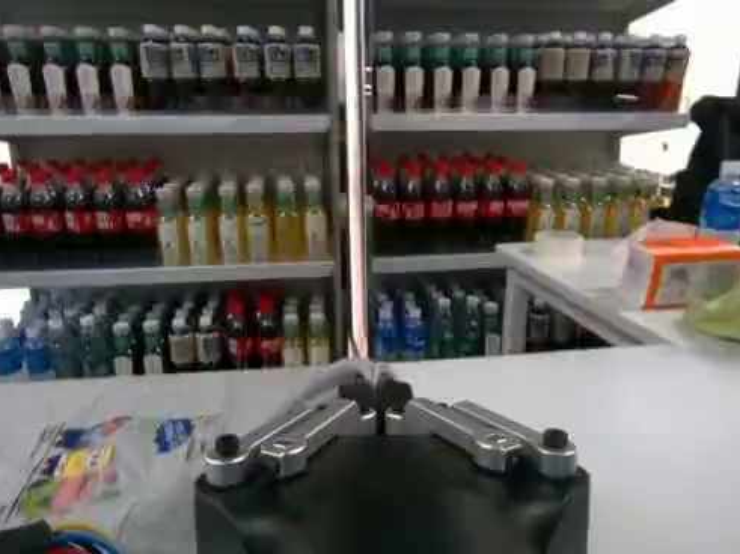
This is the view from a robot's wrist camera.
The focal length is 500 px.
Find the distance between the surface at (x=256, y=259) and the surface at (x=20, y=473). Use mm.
They're about 905 millimeters apart.

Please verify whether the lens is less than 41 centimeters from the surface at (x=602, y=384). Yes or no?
no

